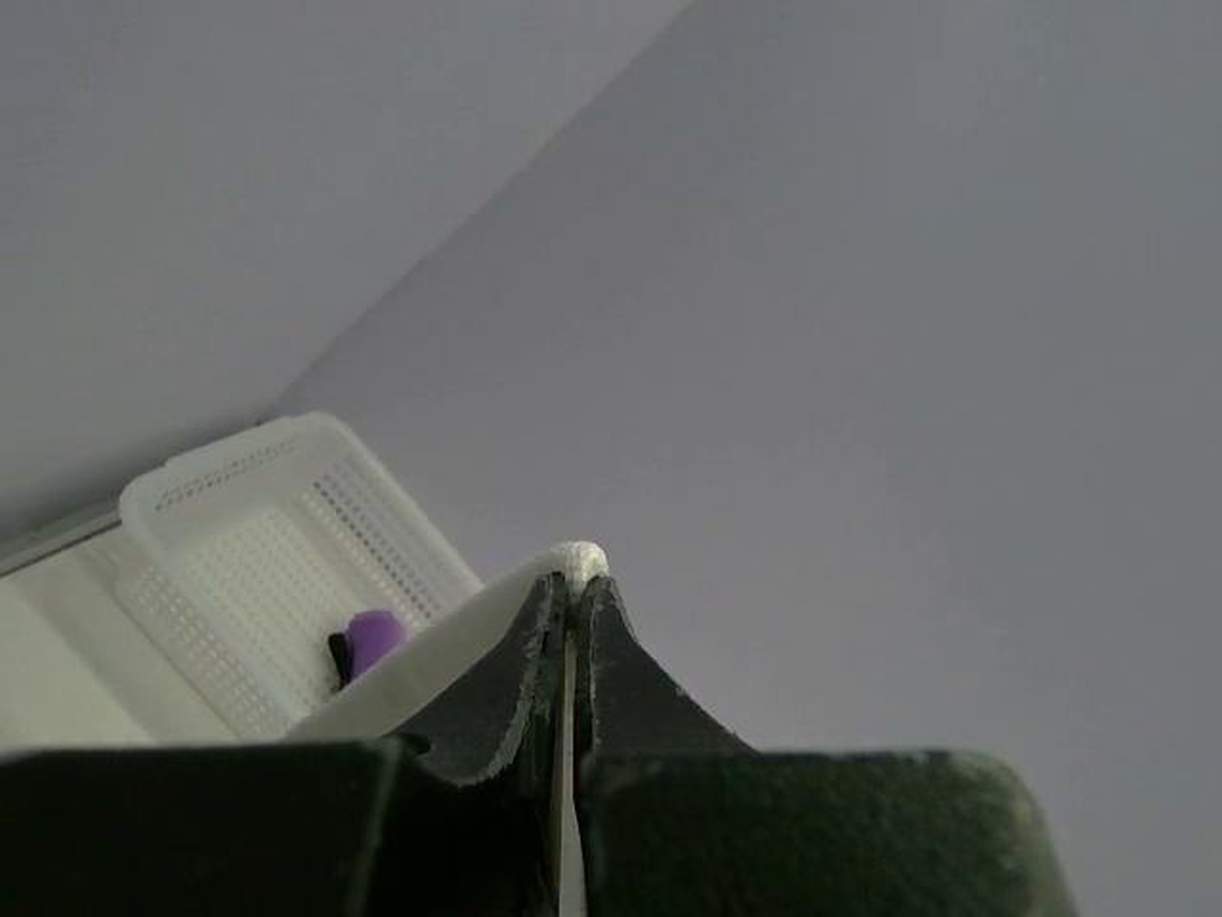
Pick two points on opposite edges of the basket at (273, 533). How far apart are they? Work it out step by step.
Real size: about 24.7 cm
Edges: (159, 645), (388, 473)
Size in the image = sqrt((388 - 159)^2 + (645 - 473)^2) = 286 px
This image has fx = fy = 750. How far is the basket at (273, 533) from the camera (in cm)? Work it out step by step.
Depth = focal length * real size / size in the image = 750 * 24.7 / 286 = 64.8 cm
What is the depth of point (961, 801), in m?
0.032
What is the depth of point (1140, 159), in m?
0.562
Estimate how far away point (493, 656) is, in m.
0.101
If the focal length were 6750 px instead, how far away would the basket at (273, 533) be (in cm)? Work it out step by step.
Depth = focal length * real size / size in the image = 6750 * 24.7 / 286 = 583.0 cm
